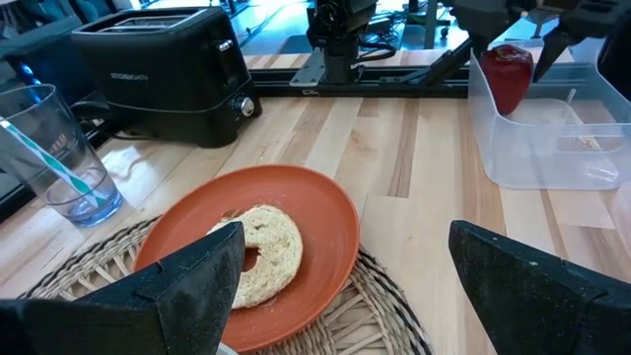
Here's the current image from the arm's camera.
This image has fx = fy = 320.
Compute the displacement from the fingertips to the small red apple in the end-effector frame. A rough figure will do.
right: 21 cm, then up: 6 cm, then forward: 30 cm
Do I correct left or right to get aligned with the plate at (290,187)?
left
Say whether the round bagel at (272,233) is left of the gripper.
yes
What's the camera's distance to the round bagel? A rough figure will do.
29 cm
